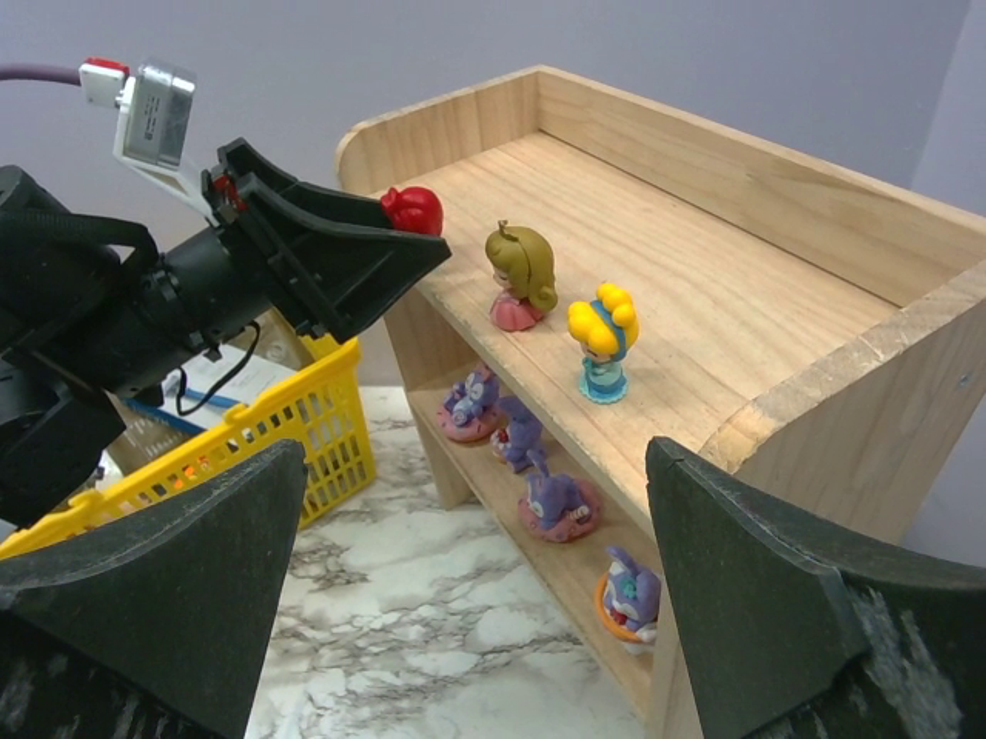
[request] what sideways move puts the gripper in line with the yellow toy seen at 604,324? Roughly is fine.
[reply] right by 53 millimeters
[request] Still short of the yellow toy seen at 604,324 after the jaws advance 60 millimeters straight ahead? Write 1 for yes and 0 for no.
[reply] 1
